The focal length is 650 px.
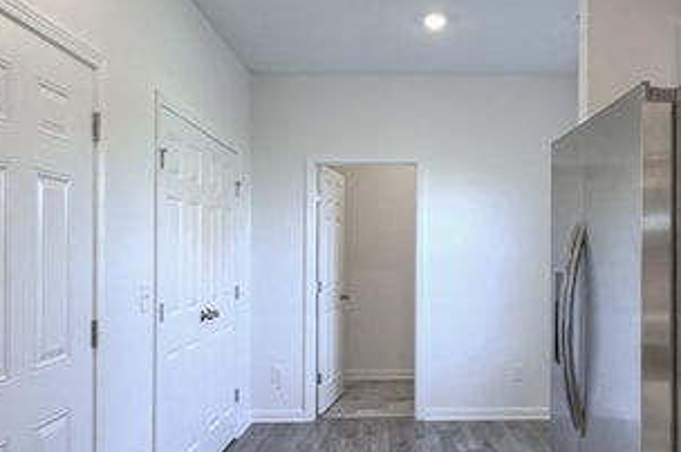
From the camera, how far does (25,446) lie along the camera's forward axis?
197 centimetres

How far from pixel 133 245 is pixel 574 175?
1791 millimetres

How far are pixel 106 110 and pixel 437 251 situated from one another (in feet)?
9.42

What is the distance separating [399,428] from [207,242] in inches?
77.9

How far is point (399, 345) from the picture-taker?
6.60 meters

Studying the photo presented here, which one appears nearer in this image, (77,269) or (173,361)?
(77,269)

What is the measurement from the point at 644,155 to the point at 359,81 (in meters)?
3.64

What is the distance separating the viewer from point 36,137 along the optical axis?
2039 mm

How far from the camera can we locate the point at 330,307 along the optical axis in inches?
209

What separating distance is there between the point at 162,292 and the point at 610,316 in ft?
7.04

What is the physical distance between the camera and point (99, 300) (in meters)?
2.42

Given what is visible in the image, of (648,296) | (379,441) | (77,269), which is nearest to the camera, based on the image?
(648,296)

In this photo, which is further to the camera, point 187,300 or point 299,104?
point 299,104

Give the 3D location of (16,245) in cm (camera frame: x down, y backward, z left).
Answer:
(6, -194, 89)

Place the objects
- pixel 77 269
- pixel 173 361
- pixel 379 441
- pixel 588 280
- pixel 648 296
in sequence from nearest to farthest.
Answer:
1. pixel 648 296
2. pixel 588 280
3. pixel 77 269
4. pixel 173 361
5. pixel 379 441

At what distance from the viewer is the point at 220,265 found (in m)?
4.21

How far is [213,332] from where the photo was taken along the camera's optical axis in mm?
4050

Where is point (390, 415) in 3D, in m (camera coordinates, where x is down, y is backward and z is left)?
(1.49, -5.07, -0.42)

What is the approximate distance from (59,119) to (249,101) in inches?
113

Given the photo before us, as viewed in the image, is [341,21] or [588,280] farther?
[341,21]

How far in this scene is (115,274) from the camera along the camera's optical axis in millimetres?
2587

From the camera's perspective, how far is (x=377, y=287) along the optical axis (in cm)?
666

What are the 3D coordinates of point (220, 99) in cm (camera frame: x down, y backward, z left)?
(-79, -416, 72)
